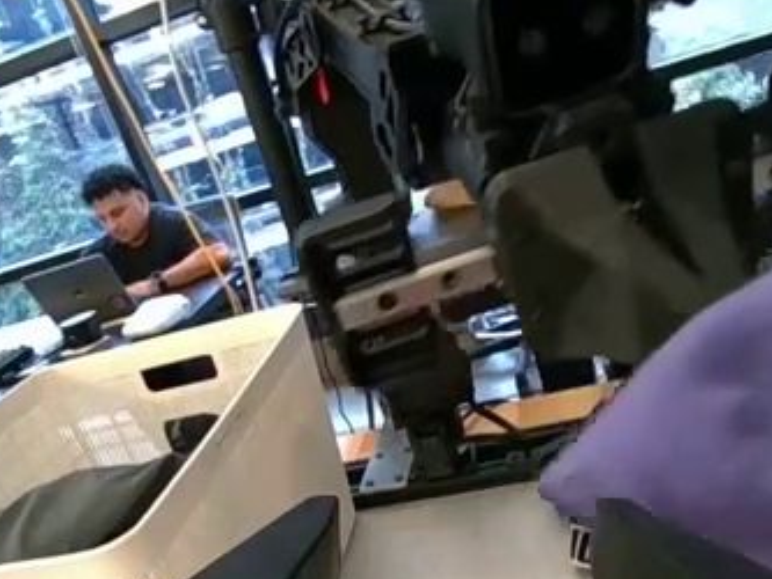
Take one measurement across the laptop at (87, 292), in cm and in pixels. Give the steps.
Physical span ≈ 26.3 cm
Edge pixels: (42, 309), (118, 282)
Span in the image = √((118 - 42)² + (309 - 282)²) = 81 px
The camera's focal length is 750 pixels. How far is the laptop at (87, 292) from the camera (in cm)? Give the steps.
Depth = focal length · physical span / span in the image = 750 · 26.3 / 81 = 243.5 cm
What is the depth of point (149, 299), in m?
2.36
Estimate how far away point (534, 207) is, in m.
0.20
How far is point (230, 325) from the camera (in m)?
0.72
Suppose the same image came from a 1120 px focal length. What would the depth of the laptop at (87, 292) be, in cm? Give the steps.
Depth = focal length · physical span / span in the image = 1120 · 26.3 / 81 = 363.7 cm
